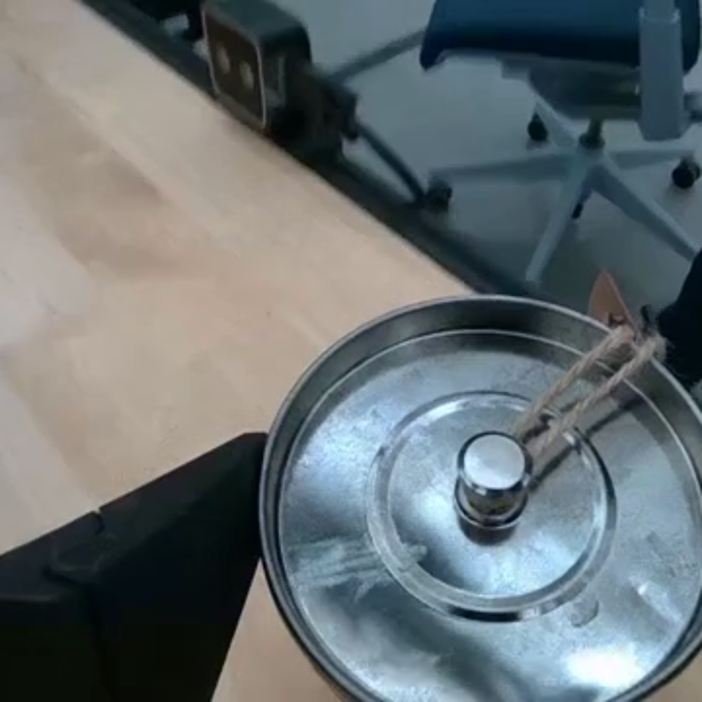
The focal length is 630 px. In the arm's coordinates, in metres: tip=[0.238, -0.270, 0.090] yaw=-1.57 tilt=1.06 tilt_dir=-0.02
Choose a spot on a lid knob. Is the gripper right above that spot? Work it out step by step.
Lid knob: at (492, 474)
Spot straight below the gripper: (496, 467)
Error right in the image: about -0.002 m
Error up in the image: about -0.007 m
Image right, in the arm's axes = (cos(yaw), sin(yaw)) = (cos(-1.57), sin(-1.57)) = (0.001, -1.000)
Image up, in the arm's axes = (-sin(yaw), cos(yaw)) = (1.000, 0.001)
Move = error right * image right + error up * image up = -0.002 * (0.001, -1.000) + (-0.007) * (1.000, 0.001) = (-0.007, 0.002) m
Target = tip + move = (0.238, -0.270) + (-0.007, 0.002) = (0.231, -0.268) m
Distance to move = sqrt((-0.007)^2 + 0.002^2) = 0.007 m
Lined up (within 0.02 m)? 0.007 < 0.02, so yes
